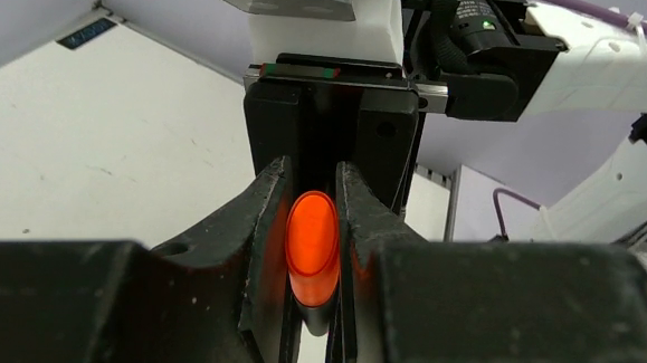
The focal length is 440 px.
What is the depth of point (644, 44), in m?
0.272
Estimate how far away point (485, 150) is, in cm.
79.3
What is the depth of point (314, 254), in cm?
12.0
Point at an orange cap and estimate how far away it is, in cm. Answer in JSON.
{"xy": [311, 235], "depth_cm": 12.3}
